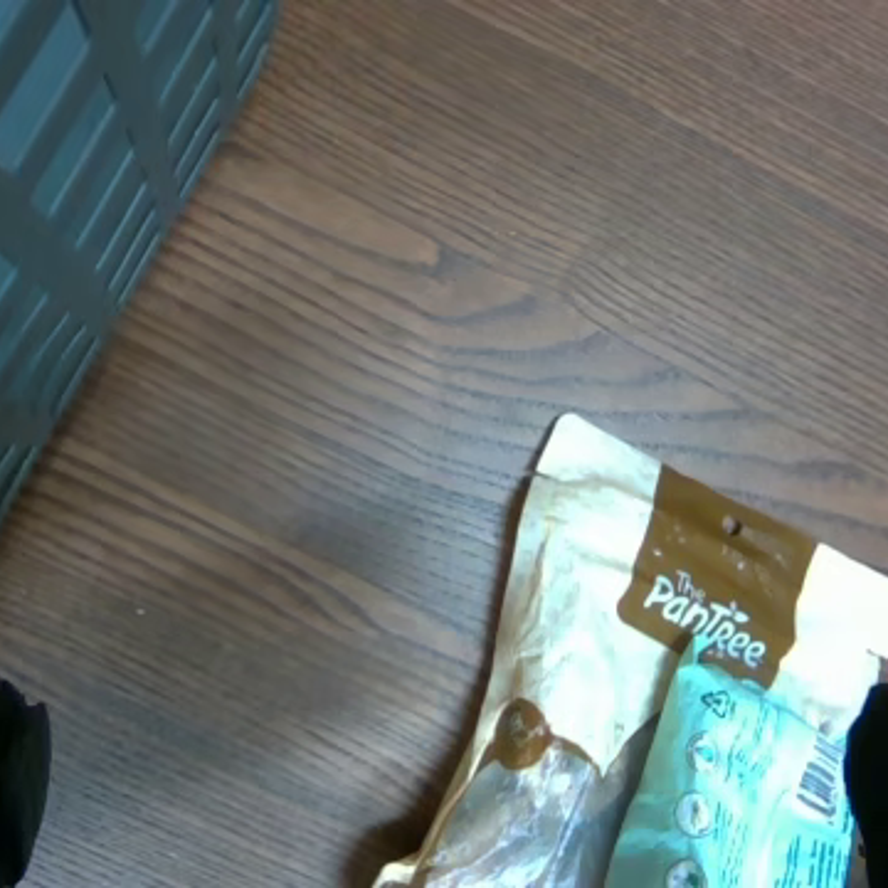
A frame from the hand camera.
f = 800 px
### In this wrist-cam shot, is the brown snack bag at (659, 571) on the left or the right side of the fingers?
right

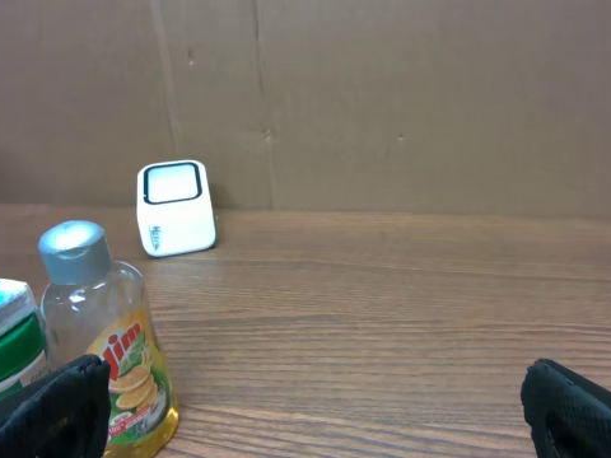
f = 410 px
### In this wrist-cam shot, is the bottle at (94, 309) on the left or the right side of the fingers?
left

